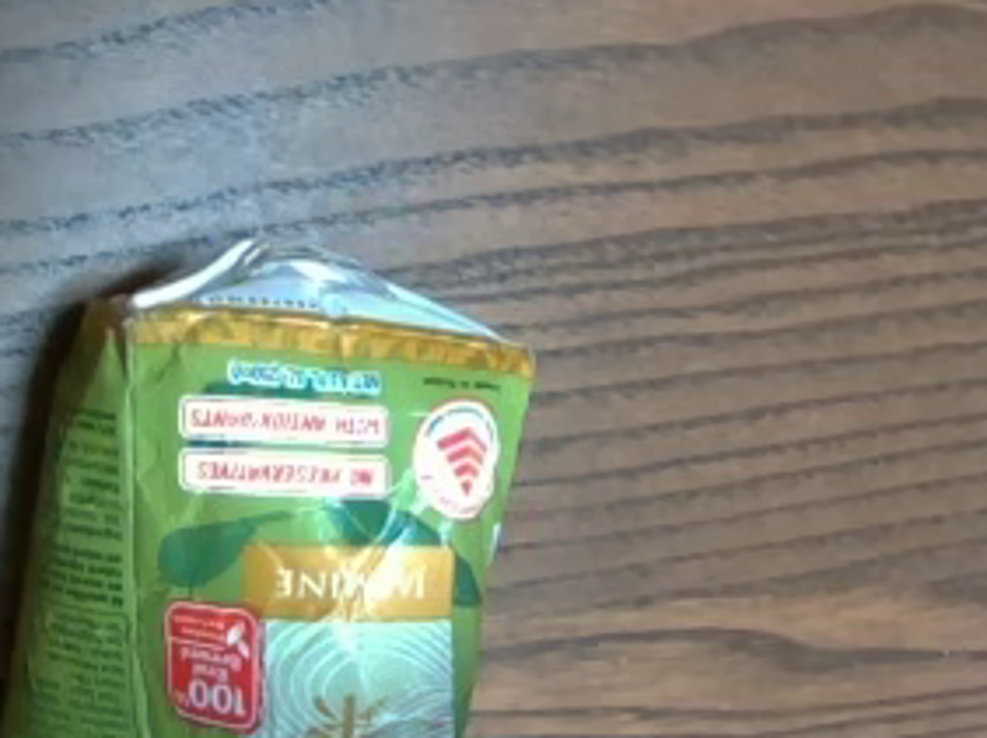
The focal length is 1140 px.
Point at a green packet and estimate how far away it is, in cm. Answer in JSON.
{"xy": [285, 428], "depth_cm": 13.1}
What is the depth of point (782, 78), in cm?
21.7
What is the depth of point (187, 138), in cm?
17.0
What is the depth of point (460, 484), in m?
0.138
